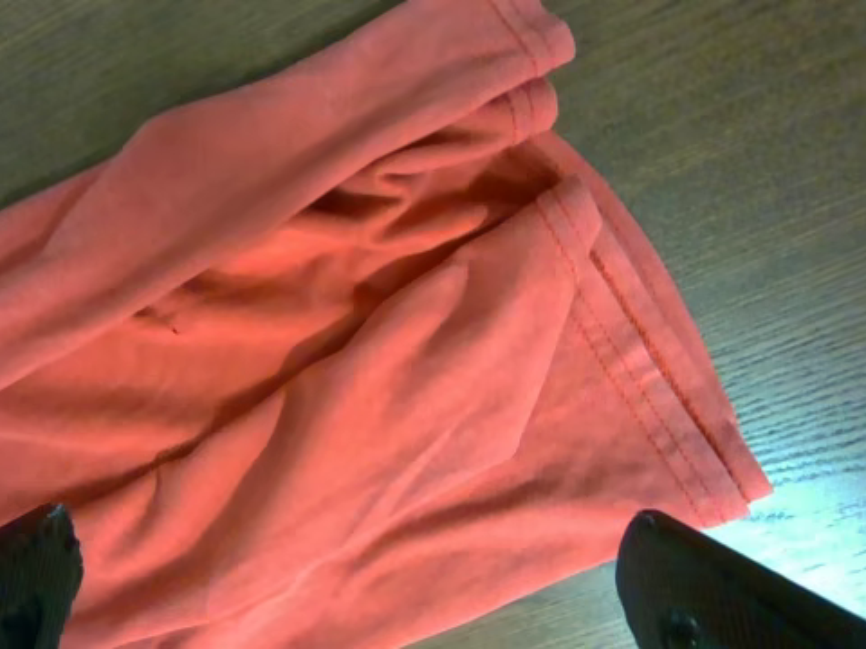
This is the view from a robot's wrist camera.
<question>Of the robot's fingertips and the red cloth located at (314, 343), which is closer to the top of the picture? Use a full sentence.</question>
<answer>The red cloth located at (314, 343) is nearer the top of the picture than the robot's fingertips.</answer>
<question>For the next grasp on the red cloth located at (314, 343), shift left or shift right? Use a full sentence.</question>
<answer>Compared with the jaws, the red cloth located at (314, 343) is off to the left.</answer>
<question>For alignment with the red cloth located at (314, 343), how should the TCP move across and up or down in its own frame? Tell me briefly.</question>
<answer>Move the gripper 1.3 centimeters left and 2.5 centimeters down.</answer>
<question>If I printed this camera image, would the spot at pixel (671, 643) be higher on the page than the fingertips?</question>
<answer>No.</answer>
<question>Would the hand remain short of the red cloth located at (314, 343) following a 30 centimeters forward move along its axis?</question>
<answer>no</answer>
